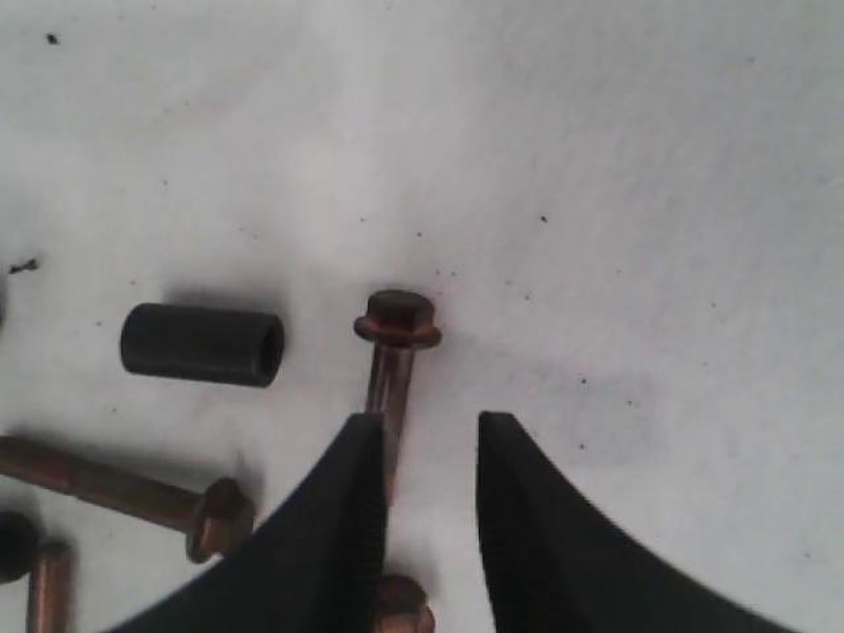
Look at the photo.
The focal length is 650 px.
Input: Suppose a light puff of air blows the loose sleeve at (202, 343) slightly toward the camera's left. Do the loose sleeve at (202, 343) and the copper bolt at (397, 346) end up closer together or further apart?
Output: further apart
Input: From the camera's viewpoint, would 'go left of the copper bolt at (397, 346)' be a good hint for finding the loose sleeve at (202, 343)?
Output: yes
